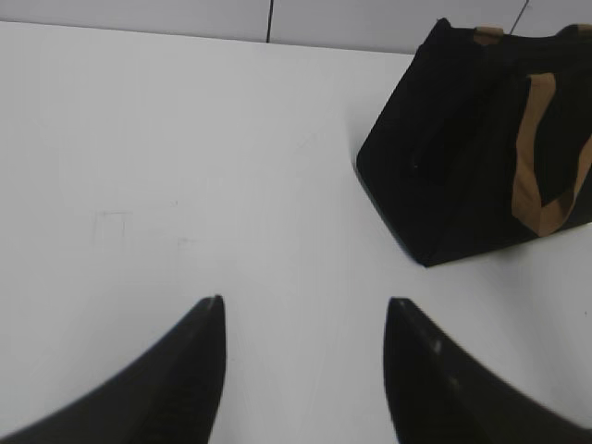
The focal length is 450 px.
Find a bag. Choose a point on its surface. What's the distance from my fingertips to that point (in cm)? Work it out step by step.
Where the fingertips would meet: pixel (306, 332), depth ≈ 12.0 cm
Bag: pixel (474, 161), depth ≈ 36.0 cm
Forward = object depth - fingertip depth = 36.0 - 12.0 = 24.0 cm
Right of the fingertips ≈ 13.6 cm
Down from the fingertips ≈ -7.0 cm
Distance = sqrt(forward^2 + right^2 + down^2) = sqrt(24.0^2 + 13.6^2 + (-7.0)^2) = 28.5 cm
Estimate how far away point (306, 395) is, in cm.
34.9
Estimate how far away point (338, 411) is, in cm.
34.3
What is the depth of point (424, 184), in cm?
41.9
